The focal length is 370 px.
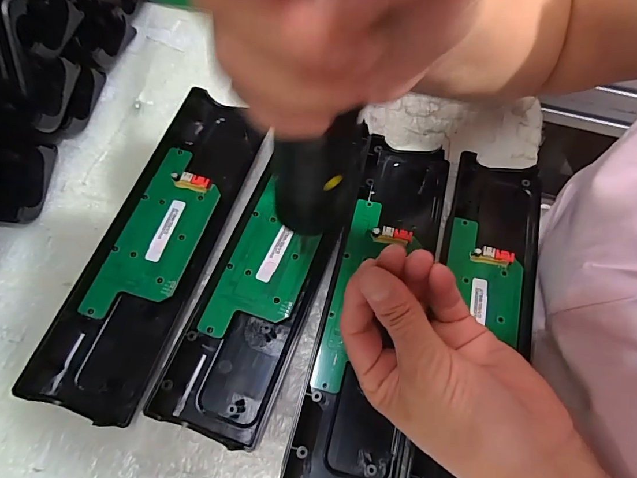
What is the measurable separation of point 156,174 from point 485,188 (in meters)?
0.257

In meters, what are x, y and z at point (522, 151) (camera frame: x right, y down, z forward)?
(0.175, -0.074, 0.313)

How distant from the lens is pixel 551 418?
5.80 inches

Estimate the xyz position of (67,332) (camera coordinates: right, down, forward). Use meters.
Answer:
(-0.160, 0.060, 0.241)

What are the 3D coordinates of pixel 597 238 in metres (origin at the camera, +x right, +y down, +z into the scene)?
(0.130, 0.000, 0.165)

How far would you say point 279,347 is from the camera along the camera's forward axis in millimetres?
246

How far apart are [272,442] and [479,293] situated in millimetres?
168

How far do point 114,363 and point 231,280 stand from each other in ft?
0.298

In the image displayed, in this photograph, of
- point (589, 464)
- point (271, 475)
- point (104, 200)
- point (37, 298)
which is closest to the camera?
point (589, 464)

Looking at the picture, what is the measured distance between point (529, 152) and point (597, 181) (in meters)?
0.149

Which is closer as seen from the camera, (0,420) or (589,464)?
(589,464)

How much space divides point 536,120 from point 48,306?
415 mm

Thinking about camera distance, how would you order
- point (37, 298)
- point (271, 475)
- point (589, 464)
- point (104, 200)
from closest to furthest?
point (589, 464) < point (271, 475) < point (37, 298) < point (104, 200)

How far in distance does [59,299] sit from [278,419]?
0.174 meters

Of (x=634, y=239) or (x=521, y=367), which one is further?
(x=521, y=367)

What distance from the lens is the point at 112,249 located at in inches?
10.55

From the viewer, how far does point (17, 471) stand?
22.2 centimetres

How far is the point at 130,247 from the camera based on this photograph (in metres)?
0.269

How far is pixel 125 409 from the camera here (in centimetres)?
23.0

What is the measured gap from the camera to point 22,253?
0.920 ft

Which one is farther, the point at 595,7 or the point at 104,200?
the point at 104,200

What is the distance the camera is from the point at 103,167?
1.011 ft

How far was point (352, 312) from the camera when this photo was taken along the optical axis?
0.580 feet
